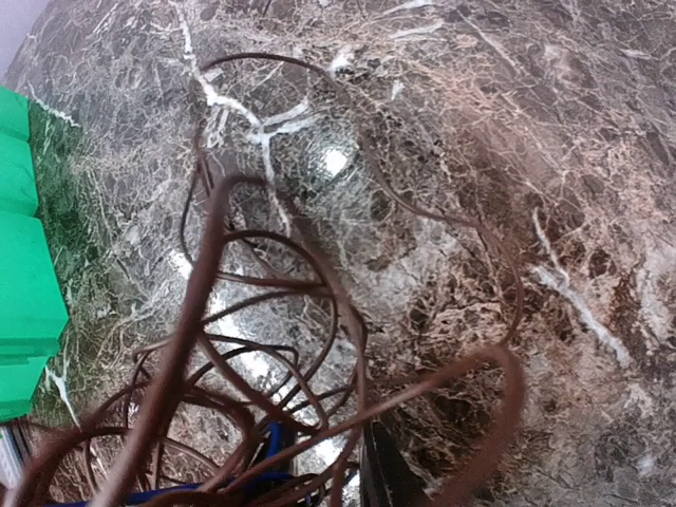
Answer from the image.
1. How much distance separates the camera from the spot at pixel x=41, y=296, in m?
0.186 m
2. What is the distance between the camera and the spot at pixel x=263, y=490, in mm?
61 mm
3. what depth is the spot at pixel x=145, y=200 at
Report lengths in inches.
6.9 in
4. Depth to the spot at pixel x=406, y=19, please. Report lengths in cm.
13.2 cm
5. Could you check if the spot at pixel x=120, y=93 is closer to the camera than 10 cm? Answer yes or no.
No
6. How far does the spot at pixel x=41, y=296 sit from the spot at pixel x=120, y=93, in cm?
14.8 cm
